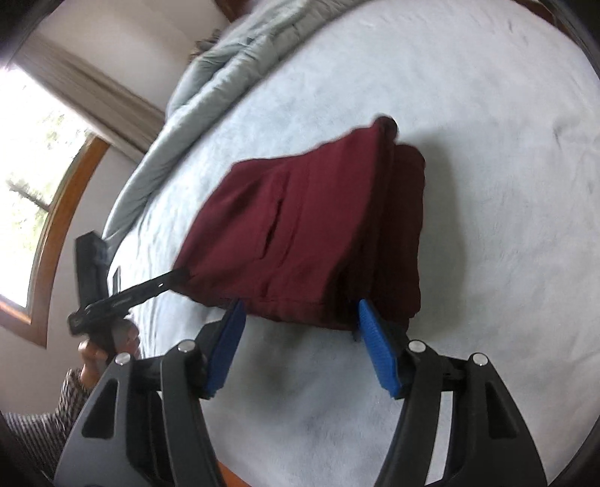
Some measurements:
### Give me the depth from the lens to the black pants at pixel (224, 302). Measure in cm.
No black pants in view, so I can't say.

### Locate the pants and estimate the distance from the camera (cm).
(308, 232), 17.7 cm

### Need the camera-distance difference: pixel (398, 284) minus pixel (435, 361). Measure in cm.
Approximately 8.3 cm.

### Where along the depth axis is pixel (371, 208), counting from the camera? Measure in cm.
Approximately 15.4 cm.

